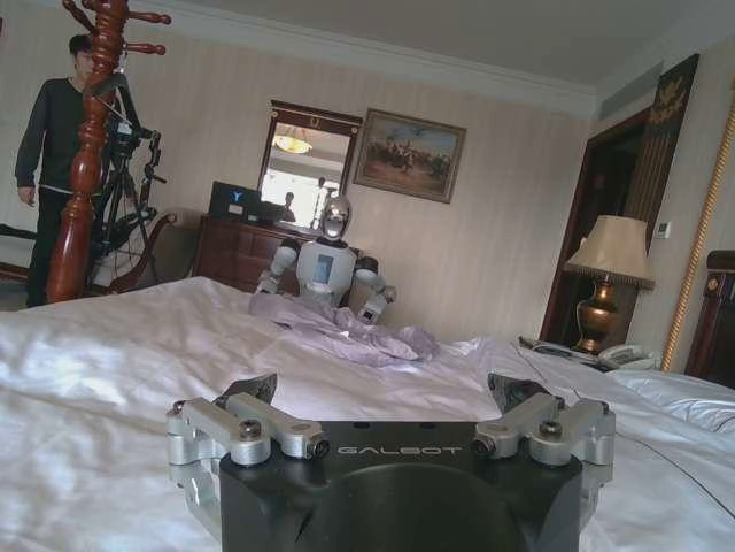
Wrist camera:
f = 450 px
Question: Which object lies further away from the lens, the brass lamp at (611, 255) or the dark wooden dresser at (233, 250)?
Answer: The dark wooden dresser

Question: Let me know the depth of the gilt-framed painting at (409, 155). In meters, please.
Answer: 3.618 m

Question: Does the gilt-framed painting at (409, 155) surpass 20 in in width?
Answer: Yes

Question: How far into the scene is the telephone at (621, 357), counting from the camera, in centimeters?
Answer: 203.3 cm

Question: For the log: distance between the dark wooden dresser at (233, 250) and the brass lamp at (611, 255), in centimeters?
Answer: 238.9 cm

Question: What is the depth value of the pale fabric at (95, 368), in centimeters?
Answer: 68.7 cm

